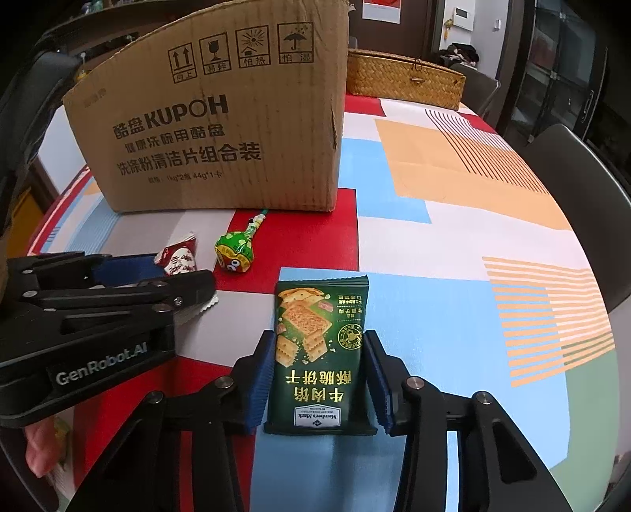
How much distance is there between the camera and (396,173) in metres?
0.213

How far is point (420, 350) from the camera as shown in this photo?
0.401 feet

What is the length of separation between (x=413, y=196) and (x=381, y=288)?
10.1 cm

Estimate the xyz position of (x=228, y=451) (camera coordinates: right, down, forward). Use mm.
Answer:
(-24, 48, 48)

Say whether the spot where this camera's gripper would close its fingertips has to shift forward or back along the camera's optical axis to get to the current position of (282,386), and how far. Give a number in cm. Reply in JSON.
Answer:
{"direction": "back", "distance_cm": 2.7}

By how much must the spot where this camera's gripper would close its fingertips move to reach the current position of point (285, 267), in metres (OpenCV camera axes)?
(-0.022, -0.039, 0.023)

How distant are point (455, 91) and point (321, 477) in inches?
24.13

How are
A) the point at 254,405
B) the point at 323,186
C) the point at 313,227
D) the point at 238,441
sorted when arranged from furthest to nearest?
the point at 313,227 > the point at 323,186 > the point at 238,441 > the point at 254,405

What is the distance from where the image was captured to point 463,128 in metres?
0.312

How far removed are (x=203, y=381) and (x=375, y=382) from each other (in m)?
0.090

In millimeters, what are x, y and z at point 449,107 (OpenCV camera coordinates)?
(280, -352, 377)

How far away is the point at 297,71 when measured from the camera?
8.8 centimetres

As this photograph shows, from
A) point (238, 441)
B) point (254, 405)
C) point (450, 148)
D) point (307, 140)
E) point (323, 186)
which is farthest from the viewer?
point (450, 148)

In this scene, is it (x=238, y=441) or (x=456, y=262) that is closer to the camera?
(x=238, y=441)

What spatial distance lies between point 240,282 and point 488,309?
0.165 m

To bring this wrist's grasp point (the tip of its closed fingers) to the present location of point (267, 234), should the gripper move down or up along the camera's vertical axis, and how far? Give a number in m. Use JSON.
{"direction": "up", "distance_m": 0.062}

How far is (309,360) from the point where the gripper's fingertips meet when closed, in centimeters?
2.2

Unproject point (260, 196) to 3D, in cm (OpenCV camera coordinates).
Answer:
(-4.1, -5.3, 16.3)

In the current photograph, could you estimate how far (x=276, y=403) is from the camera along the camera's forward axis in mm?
99

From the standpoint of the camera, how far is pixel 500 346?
4.69 inches

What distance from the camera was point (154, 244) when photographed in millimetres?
166

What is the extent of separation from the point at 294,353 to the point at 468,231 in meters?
0.165

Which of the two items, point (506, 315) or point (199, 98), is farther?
point (506, 315)

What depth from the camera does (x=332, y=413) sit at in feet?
0.314

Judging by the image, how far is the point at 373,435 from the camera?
3.77 inches

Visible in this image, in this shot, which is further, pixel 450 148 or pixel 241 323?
pixel 450 148

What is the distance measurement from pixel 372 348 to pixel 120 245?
0.222m
